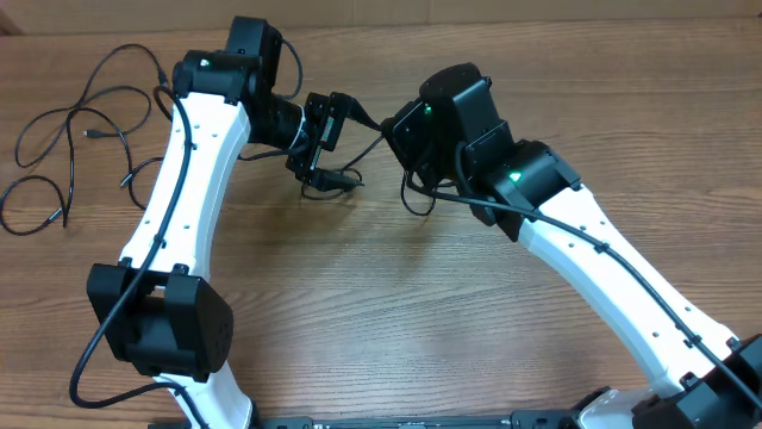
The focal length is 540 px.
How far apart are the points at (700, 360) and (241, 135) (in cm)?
43.7
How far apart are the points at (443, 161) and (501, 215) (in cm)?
10.7
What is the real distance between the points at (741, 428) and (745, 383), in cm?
3.6
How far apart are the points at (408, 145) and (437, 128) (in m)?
0.092
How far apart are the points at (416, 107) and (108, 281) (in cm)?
35.8
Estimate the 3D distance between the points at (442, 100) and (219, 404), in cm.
39.9
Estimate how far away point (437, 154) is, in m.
0.584
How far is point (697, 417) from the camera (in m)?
0.384
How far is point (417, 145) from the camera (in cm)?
61.5
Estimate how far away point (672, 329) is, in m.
0.416
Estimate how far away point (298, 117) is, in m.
0.635
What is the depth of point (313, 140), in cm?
64.7
